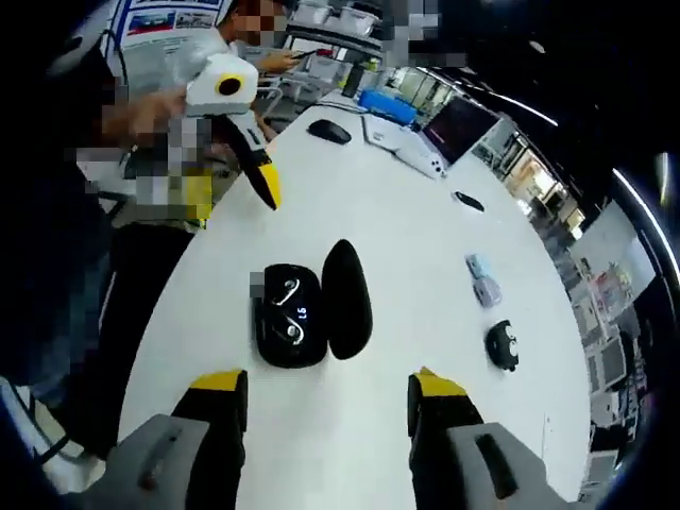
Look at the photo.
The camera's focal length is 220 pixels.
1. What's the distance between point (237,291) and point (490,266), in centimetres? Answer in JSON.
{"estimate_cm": 35.4}
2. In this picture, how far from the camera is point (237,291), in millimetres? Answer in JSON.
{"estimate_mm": 177}
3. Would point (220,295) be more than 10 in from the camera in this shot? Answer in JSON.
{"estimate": false}
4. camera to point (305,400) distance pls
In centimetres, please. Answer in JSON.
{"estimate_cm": 15.0}
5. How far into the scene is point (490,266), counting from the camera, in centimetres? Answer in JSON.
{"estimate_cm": 29.5}
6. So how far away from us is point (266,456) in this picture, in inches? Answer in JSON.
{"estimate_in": 4.6}
